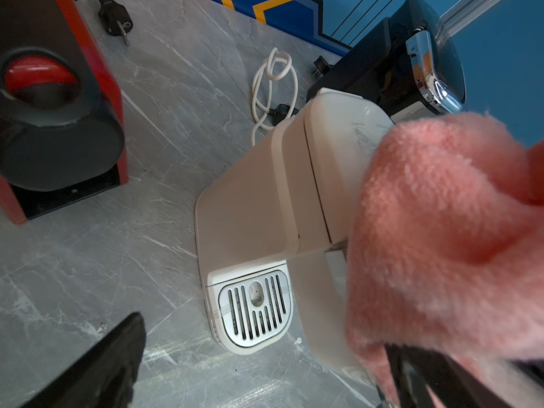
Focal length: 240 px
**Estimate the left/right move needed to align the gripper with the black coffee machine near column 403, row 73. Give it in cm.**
right 19.9 centimetres

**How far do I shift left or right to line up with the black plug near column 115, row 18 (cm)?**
left 20.1 centimetres

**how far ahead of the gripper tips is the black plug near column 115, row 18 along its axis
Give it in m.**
approx. 0.322 metres

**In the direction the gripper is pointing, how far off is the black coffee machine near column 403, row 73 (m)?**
approx. 0.322 metres

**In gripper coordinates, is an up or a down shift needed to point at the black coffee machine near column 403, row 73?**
up

